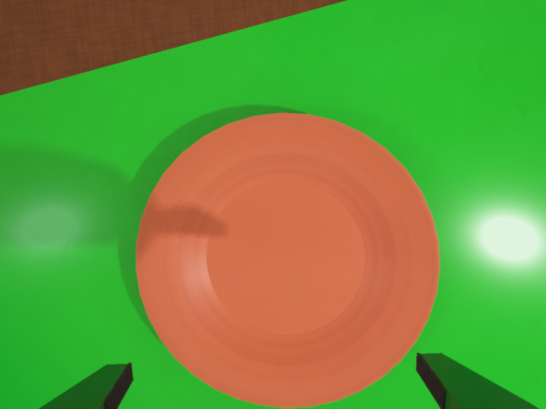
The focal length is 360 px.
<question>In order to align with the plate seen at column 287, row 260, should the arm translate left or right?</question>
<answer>Right.</answer>
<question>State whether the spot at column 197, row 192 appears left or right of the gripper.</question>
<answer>Left.</answer>
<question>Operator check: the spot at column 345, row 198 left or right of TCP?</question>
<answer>Right.</answer>
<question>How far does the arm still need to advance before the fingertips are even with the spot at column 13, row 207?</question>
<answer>12.4 centimetres.</answer>
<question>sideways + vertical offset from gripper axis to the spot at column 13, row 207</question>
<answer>Left 16.8 centimetres; up 3.1 centimetres.</answer>
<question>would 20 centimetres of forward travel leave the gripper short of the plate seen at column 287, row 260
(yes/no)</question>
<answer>No.</answer>
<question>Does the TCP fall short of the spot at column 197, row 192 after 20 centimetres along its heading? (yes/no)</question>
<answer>No.</answer>
